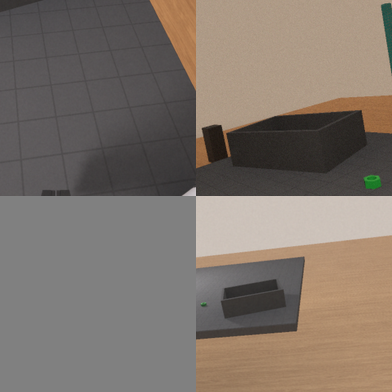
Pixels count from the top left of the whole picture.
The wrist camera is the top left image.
camera depth of the spot at (56, 71)	23.8cm
deeper object, the spot at (168, 76) vs the spot at (64, 114)	The spot at (168, 76)
the spot at (24, 188) distance from viewpoint	17.8cm
dist the spot at (141, 182) to the spot at (64, 114)	8.4cm
distance camera to the spot at (141, 182)	19.9cm
